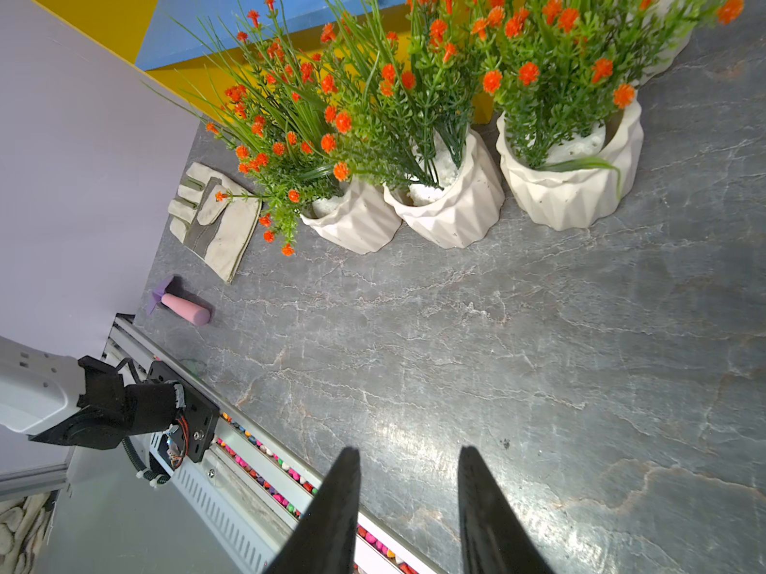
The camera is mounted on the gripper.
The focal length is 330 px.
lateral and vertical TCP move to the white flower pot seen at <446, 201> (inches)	1.1 right; 1.2 up
